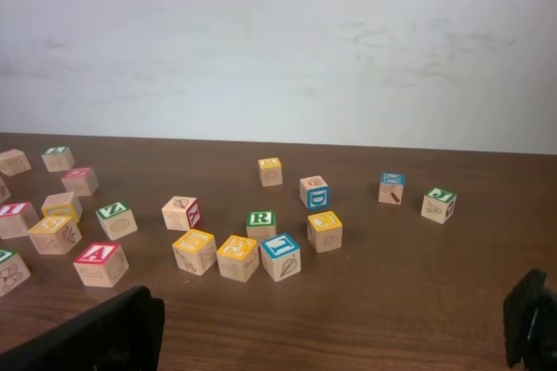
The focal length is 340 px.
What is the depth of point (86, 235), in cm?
39.8
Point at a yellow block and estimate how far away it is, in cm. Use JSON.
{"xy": [236, 246], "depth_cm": 33.4}
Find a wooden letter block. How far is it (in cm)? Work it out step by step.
Location: (101, 263)
Edge pixels: (86, 249), (118, 280)
Apparent size = sqrt((118 - 86)^2 + (280 - 249)^2) = 45 px
Real size ≈ 4.3 cm
Depth = focal length * real size / apparent size = 340 * 4.3 / 45 = 32.5 cm
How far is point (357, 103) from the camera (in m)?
0.607
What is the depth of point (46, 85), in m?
0.642
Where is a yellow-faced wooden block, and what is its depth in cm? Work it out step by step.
Location: (56, 236)
Edge pixels: (55, 216), (55, 254)
Apparent size = 254 - 216 = 38 px
Real size ≈ 4.1 cm
Depth = focal length * real size / apparent size = 340 * 4.1 / 38 = 36.7 cm
